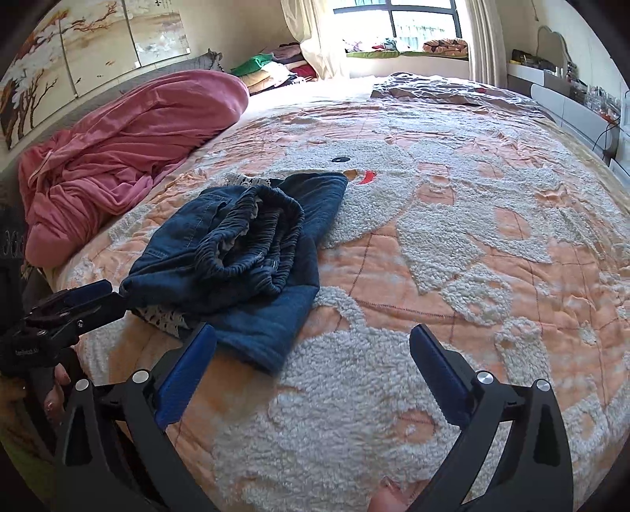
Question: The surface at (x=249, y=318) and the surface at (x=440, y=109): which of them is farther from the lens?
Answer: surface at (x=440, y=109)

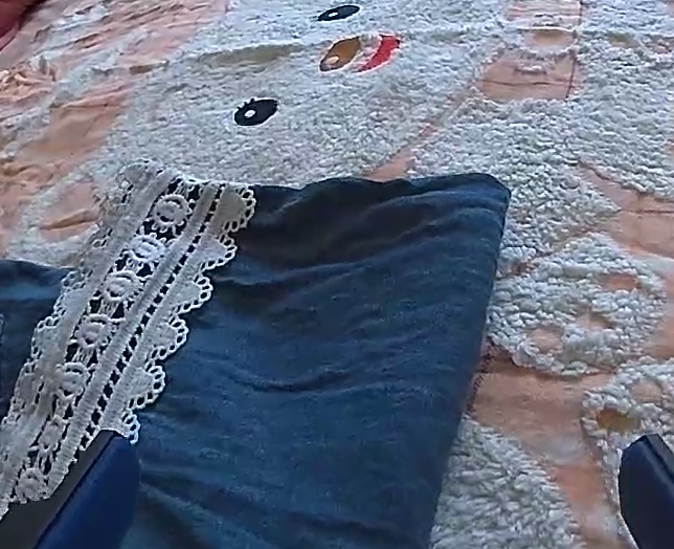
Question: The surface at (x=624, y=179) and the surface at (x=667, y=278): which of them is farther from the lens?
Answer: surface at (x=624, y=179)

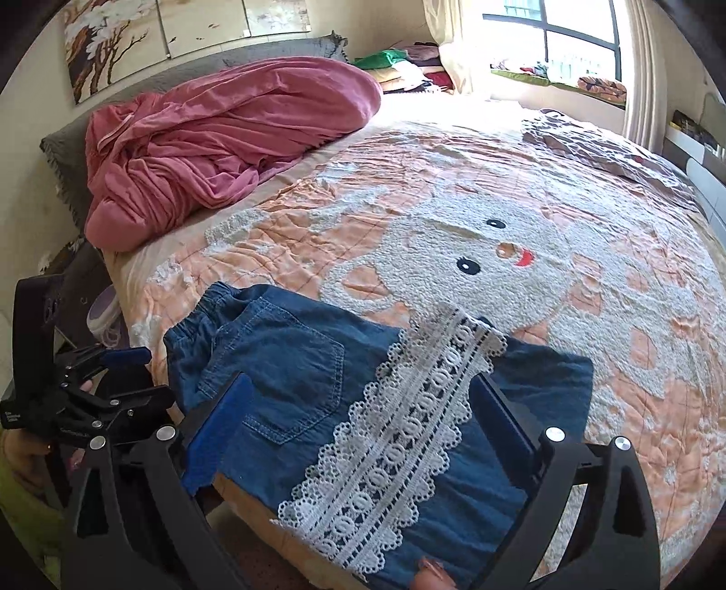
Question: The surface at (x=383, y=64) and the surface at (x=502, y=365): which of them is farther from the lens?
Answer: surface at (x=383, y=64)

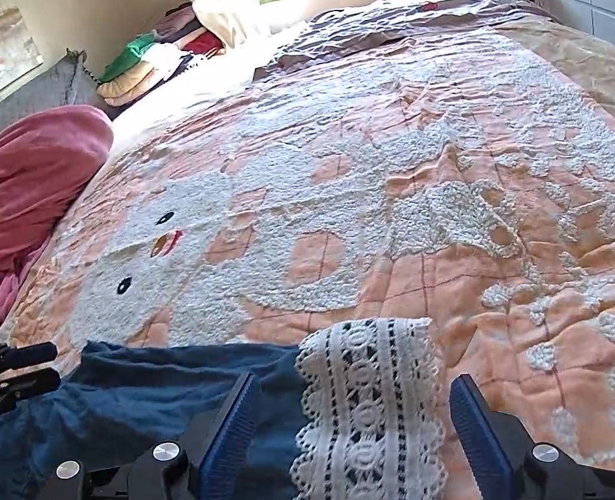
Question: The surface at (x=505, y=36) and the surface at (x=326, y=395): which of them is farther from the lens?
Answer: surface at (x=505, y=36)

